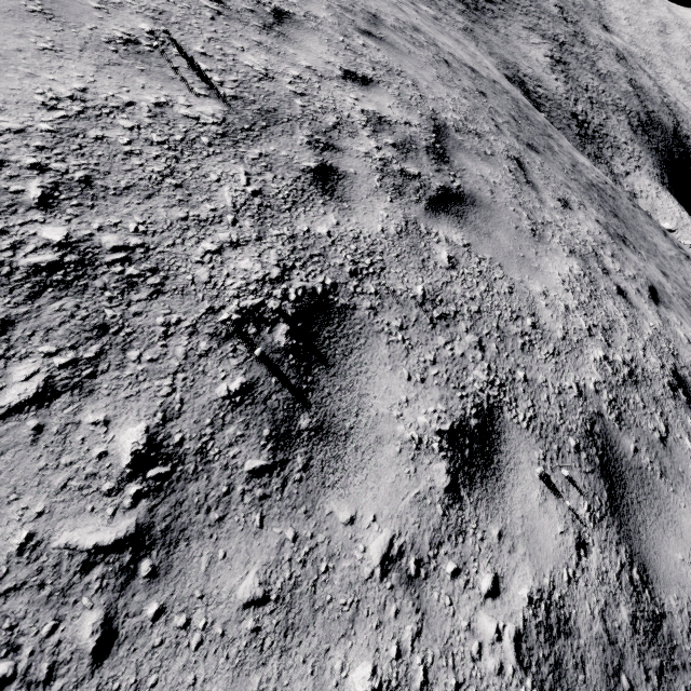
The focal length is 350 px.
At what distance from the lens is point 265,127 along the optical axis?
7.92ft

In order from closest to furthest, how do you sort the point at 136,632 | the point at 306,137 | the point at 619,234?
the point at 136,632, the point at 306,137, the point at 619,234

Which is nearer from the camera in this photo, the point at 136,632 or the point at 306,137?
the point at 136,632

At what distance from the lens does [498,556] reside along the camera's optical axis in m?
1.54

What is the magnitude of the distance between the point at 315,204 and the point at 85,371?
160 cm

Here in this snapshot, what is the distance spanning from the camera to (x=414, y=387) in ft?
5.95

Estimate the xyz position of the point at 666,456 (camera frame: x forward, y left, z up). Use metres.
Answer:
(2.68, -2.49, -0.86)

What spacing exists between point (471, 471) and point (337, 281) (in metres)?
1.21

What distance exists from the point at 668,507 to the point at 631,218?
12956 millimetres

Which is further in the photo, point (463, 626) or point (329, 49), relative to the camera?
point (329, 49)

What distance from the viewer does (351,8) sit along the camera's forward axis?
592 centimetres

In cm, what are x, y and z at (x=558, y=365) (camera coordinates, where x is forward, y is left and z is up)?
(261, -161, -15)

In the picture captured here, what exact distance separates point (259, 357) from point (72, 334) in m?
0.63

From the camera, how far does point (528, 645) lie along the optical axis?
140 cm

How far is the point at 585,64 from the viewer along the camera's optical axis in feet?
213

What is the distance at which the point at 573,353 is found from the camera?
9.25 feet

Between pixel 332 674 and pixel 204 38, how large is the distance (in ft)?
12.9

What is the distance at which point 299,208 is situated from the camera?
211 centimetres

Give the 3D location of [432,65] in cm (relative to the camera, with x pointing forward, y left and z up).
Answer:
(663, -167, 538)

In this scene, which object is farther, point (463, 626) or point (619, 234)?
point (619, 234)

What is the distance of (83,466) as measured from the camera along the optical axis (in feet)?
3.37

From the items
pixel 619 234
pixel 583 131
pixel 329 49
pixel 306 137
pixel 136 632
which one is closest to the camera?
pixel 136 632

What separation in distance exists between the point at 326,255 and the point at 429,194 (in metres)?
1.64
